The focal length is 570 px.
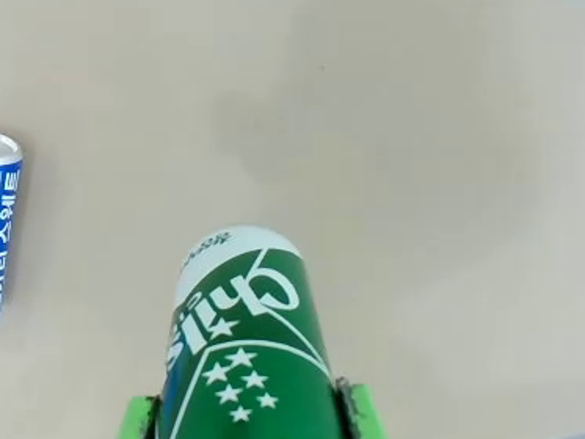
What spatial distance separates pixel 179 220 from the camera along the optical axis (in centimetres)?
38.0

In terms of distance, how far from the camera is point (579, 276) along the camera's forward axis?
433mm

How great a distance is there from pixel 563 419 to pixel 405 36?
1.326ft

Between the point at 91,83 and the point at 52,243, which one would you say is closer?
the point at 91,83

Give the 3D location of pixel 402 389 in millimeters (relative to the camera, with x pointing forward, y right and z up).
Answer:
(458, 94, -143)

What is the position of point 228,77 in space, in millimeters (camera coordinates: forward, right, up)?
(347, -40, 90)

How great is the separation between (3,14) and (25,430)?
350 mm

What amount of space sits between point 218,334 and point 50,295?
0.947ft

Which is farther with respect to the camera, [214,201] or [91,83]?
[214,201]

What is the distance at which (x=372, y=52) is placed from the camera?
34.9 cm

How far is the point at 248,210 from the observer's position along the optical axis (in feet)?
1.25

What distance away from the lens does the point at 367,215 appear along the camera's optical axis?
39.3 cm

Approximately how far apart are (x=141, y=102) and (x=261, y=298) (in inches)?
8.72

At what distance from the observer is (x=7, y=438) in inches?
17.48

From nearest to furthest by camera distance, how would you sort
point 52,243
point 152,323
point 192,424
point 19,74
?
point 192,424, point 19,74, point 52,243, point 152,323

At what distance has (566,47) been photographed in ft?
1.17

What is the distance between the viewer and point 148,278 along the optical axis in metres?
0.39

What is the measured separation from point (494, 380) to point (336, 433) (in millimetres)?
389

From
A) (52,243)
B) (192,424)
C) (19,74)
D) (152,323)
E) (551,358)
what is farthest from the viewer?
(551,358)

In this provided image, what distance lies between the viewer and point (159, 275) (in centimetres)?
39.4

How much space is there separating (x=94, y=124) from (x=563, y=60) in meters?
0.32

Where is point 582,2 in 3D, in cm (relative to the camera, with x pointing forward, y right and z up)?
(34.5, 20.5, 15.7)

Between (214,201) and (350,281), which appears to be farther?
(350,281)
